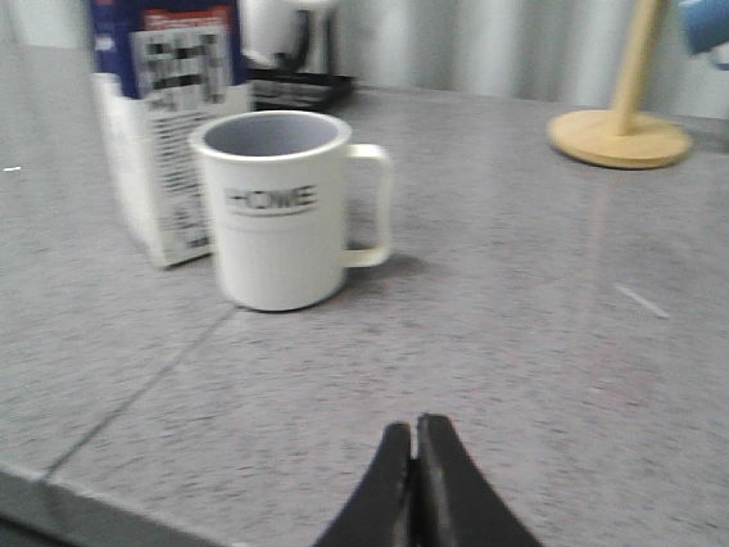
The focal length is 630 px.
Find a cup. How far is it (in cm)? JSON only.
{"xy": [272, 166], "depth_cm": 32.1}
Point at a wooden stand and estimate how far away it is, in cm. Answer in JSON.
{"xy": [620, 138], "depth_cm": 59.6}
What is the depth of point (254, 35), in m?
0.62
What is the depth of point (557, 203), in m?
0.51
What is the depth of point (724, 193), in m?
0.53
